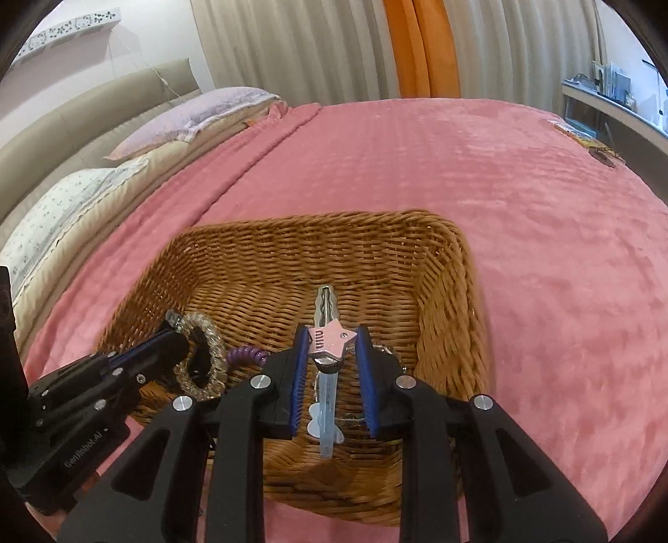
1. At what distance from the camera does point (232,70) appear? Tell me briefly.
The camera is separated from point (232,70) by 143.8 cm.
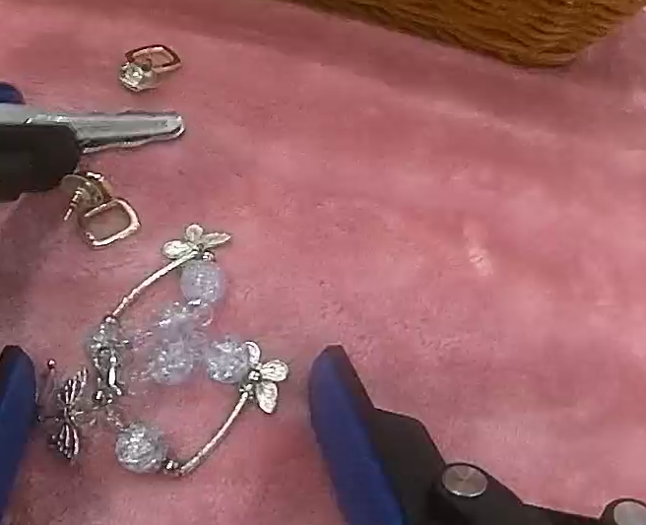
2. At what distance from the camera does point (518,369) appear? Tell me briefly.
The camera is separated from point (518,369) by 13.3 cm.
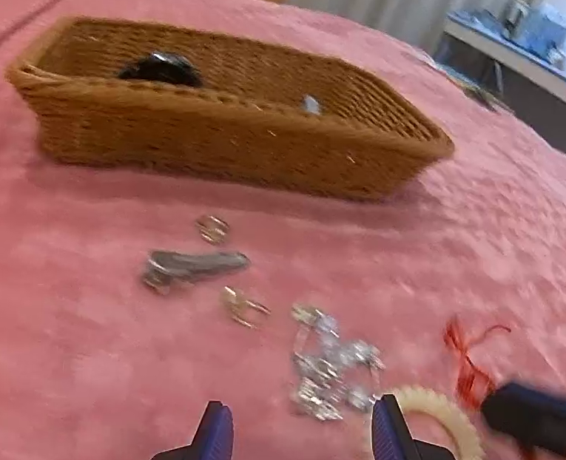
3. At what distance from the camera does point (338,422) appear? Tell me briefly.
The camera is separated from point (338,422) by 15.8 cm.
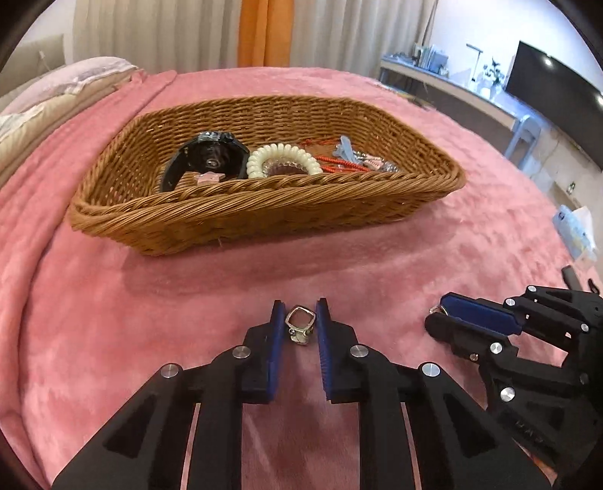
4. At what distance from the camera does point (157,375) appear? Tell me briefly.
The camera is separated from point (157,375) by 6.0 cm.
